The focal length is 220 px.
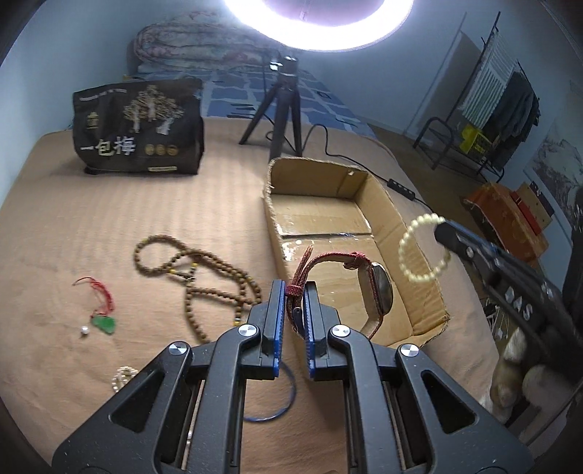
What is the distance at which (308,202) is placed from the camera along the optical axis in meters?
0.33

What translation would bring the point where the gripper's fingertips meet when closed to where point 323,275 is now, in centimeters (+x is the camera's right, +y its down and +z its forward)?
(3.8, 2.0, 13.3)

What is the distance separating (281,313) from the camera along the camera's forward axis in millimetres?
91

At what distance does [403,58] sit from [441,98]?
628 mm

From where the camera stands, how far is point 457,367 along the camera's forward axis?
0.22 metres

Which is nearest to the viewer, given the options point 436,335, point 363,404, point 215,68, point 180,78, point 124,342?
point 363,404

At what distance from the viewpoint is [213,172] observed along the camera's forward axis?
33.7cm

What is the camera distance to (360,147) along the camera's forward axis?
1.772ft

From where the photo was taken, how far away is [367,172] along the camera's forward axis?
1.101 feet

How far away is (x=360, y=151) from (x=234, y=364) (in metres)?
0.56

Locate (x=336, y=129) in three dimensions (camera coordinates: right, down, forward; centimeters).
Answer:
(12.3, -27.9, 57.5)

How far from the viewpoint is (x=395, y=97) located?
60.86 inches

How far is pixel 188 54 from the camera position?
2.254 feet

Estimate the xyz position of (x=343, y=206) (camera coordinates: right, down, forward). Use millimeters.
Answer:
(82, -38, 353)

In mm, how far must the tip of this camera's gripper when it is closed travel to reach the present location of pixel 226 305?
116

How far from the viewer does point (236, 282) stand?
0.23 m

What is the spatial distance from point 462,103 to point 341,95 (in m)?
1.03

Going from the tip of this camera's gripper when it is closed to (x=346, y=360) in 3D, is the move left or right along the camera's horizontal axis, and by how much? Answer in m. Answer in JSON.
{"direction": "right", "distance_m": 0.019}

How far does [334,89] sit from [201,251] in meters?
1.71

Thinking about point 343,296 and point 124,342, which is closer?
point 124,342

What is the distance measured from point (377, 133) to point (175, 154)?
5.790 feet

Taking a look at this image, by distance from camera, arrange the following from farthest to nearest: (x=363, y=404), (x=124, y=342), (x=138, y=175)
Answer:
(x=138, y=175) → (x=124, y=342) → (x=363, y=404)

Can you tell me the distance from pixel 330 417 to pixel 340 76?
184.0 cm

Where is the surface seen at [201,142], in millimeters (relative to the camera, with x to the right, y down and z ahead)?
(-142, -137, 311)

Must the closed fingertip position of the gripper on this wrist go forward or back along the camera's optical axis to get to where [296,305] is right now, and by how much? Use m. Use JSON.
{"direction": "back", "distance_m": 0.021}

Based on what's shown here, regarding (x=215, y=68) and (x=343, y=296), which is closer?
(x=343, y=296)
